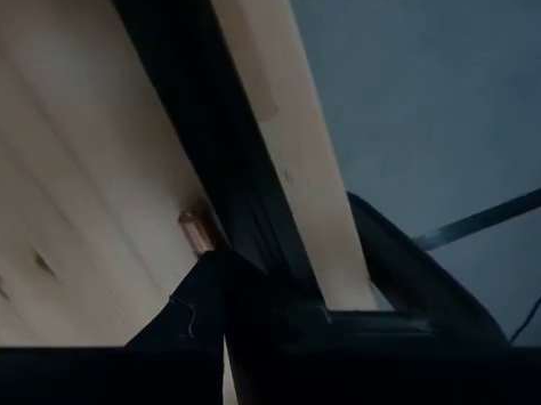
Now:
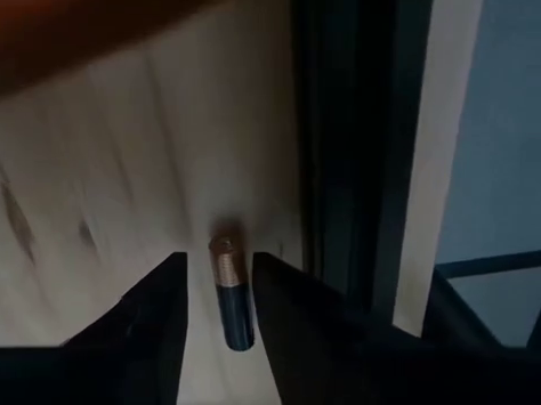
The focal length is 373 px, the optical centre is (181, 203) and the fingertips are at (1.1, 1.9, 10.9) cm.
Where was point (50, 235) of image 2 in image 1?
[14, 271]
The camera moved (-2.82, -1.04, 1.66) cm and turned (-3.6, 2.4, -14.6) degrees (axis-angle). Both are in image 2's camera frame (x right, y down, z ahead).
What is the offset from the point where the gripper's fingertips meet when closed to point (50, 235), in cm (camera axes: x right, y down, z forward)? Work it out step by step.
Match in image 1: (14, 271)
Lens distortion: small
With the camera's turn undone = (14, 271) rotated by (3.6, -2.4, 14.6) degrees = (-13, 202)
Shift in x = -13 - 50 = -63 px
Pixels from centre = -13 - 181 = -194 px
Depth = (focal length * move right - pixels from centre * move ahead) / shift = (373 * (-2.82) - (-194) * 1.66) / (-63) = (-1051.86 - (-322.04)) / (-63) = -729.82 / (-63) = 11.6 cm
Right of the camera = (x - centre x) * depth / focal length = (50 - 181) * 11.6 / 373 = -4.1 cm
Down from the camera = (y - centre y) * depth / focal length = (235 - 203) * 11.6 / 373 = 1.0 cm
Offset = (right, down, depth) - fingertips = (-4.1, 1.0, 11.6) - (1.1, 1.9, 10.9) = (-5.2, -0.9, 0.7) cm
Between the fingers? no
